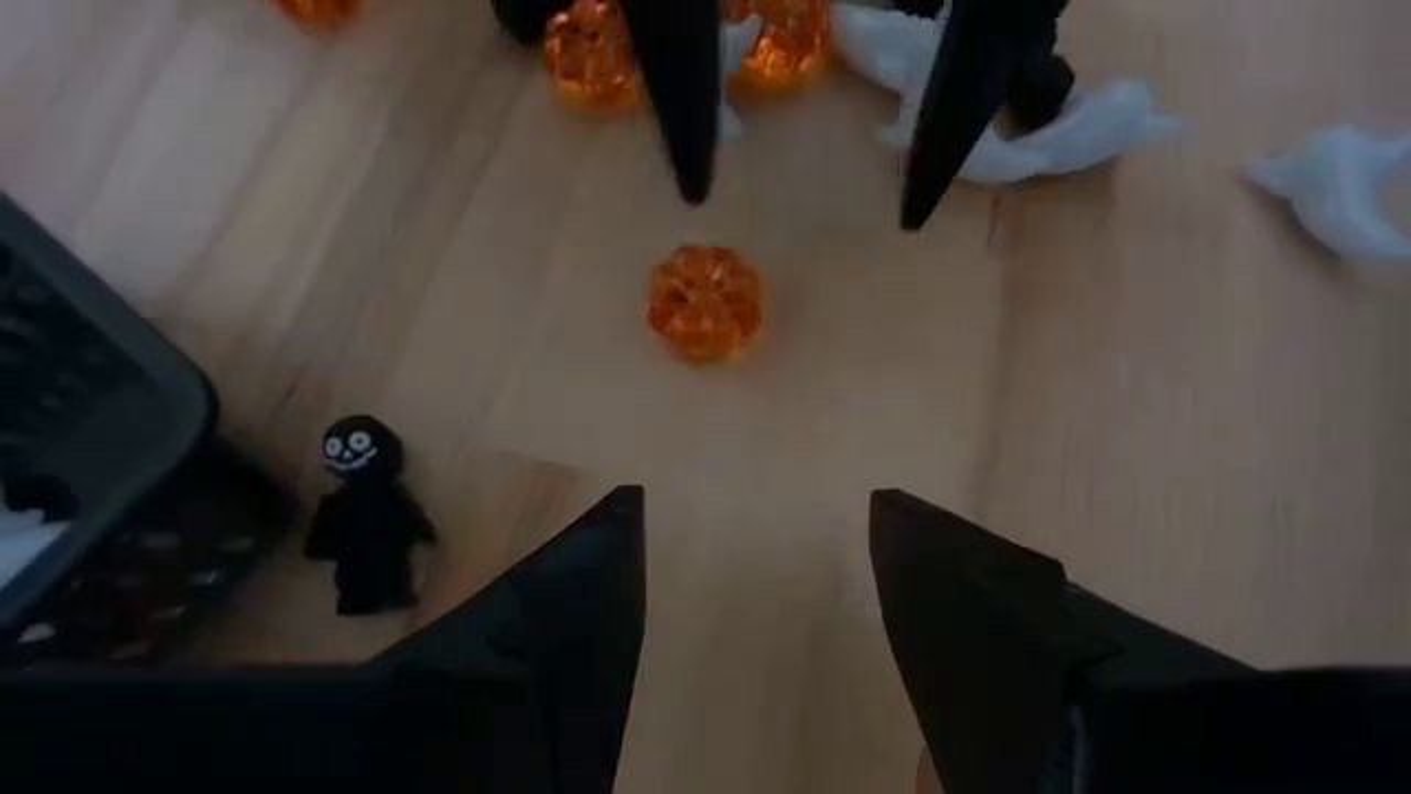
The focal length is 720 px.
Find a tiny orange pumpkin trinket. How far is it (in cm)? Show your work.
Pixel: (706, 303)
Edge pixels: (704, 245), (704, 362)
Size in pixels = 362 - 245 = 117 px
True size ≈ 2.4 cm
Distance = focal length * true size / size in pixels = 720 * 2.4 / 117 = 14.8 cm
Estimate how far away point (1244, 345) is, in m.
0.14
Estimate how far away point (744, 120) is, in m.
0.16
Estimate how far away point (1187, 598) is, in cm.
12.9
